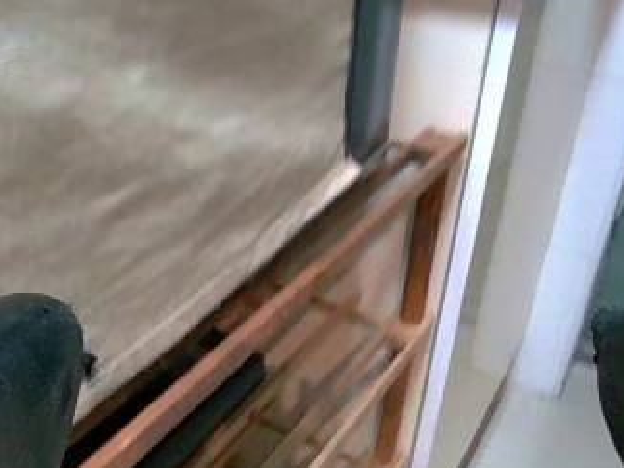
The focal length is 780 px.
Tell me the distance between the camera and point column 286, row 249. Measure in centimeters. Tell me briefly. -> About 47.1 cm.
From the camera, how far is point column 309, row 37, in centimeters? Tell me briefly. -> Looks like 38.9 cm.
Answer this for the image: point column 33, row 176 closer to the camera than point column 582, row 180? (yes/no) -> yes
